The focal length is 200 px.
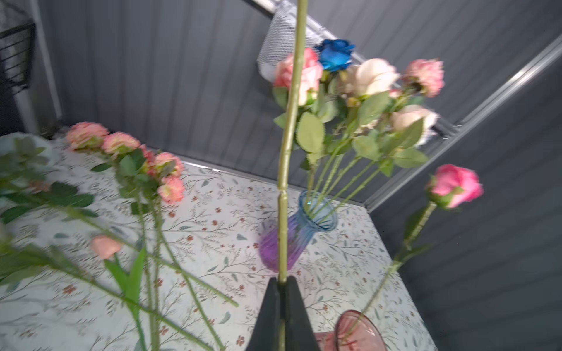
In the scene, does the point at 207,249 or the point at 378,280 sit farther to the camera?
the point at 378,280

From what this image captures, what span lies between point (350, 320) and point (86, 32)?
0.72m

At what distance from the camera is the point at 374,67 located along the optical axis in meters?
0.30

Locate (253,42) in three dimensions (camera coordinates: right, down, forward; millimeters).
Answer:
(-65, -295, 465)

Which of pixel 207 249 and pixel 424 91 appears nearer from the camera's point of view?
pixel 424 91

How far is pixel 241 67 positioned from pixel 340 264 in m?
0.63

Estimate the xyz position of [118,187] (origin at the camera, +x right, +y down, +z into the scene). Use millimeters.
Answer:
(-390, 25, 470)

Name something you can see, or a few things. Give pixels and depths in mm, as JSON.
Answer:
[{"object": "red vase", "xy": [359, 326], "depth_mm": 316}, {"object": "pale pink rose", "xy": [290, 121], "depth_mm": 86}]

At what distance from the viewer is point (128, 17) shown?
39.9 cm

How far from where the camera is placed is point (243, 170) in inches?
29.24

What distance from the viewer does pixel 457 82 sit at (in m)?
0.62

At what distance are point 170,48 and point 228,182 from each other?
36.4 cm

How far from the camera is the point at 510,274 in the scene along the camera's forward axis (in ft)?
1.86

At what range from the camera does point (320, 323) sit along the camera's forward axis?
19.61 inches

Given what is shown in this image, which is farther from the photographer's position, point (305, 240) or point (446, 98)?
point (446, 98)

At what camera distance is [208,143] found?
2.090 ft

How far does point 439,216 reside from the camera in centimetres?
75.0

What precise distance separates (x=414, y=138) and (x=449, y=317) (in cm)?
67.9
